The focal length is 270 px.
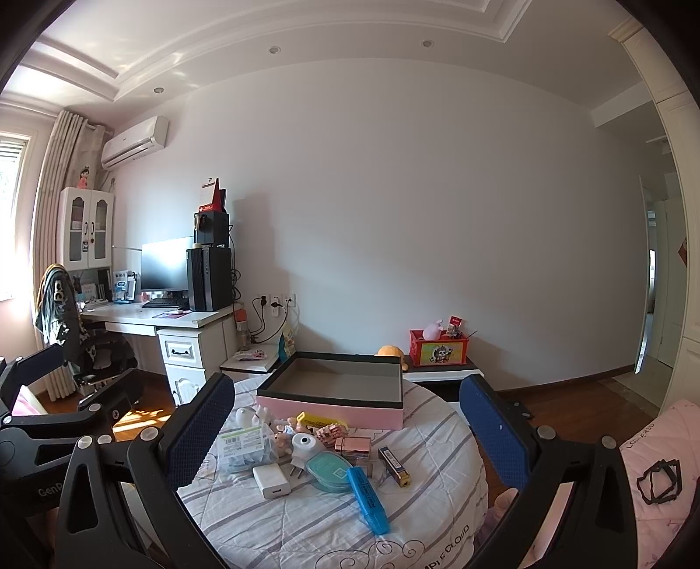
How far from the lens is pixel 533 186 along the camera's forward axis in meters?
1.516

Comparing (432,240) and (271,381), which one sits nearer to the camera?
(271,381)

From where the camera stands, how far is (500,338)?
1664 mm

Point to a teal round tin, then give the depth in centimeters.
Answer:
(335,468), 32.1 centimeters

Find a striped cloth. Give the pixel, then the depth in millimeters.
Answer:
[306, 525], 236 millimeters

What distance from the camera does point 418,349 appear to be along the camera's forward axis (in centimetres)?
148.9

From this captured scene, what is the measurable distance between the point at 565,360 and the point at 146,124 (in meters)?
4.024

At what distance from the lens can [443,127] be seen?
151.6 centimetres

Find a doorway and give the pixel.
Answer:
(656, 307)

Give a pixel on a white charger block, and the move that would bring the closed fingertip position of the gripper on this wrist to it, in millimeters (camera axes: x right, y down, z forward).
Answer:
(271, 480), offset (-100, 207, 166)

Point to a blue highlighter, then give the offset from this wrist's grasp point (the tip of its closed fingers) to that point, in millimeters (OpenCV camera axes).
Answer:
(369, 499), offset (28, 207, 134)

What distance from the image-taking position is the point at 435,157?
1552 mm

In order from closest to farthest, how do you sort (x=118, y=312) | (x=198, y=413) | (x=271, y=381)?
(x=198, y=413) < (x=271, y=381) < (x=118, y=312)

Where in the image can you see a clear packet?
(245, 444)

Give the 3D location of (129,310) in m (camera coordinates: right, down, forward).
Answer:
(-1.538, 0.073, 1.471)

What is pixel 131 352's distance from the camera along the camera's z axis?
151.9 cm

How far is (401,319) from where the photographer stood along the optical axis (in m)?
1.690

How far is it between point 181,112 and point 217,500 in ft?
8.639

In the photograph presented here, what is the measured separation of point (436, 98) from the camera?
1.484 metres

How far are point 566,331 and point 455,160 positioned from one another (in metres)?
1.574

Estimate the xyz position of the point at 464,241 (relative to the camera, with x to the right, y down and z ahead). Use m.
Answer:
(0.775, -0.380, 1.607)

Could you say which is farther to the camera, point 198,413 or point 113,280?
point 113,280

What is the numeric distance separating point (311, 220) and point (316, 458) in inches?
59.51
